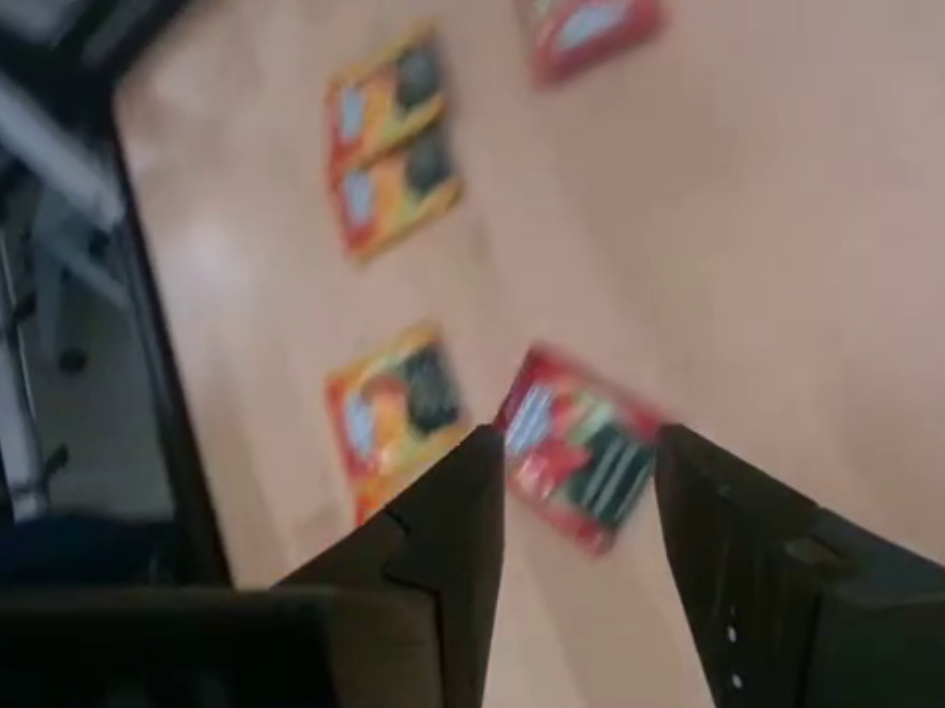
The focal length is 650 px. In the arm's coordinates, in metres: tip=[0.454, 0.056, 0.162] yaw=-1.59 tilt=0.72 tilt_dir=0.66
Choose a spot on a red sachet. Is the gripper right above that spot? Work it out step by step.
Red sachet: at (575, 462)
Going straight down, the gripper lands at: (756, 468)
Offset right in the image ≈ -0.075 m
Offset up in the image ≈ 0.003 m
Image right, in the arm's axes = (cos(yaw), sin(yaw)) = (cos(-1.59), sin(-1.59)) = (-0.019, -1.000)
Image up, in the arm's axes = (-sin(yaw), cos(yaw)) = (1.000, -0.019)
Move = offset right × image right + offset up × image up = -0.075 × (-0.019, -1.000) + 0.003 × (1.000, -0.019) = (0.004, 0.075) m
Target = tip + move = (0.454, 0.056) + (0.004, 0.075) = (0.458, 0.131) m
Length of the move = √(0.004² + 0.075²) = 0.075 m
Lined up (within 0.02 m)? 0.075 ≥ 0.02, so no
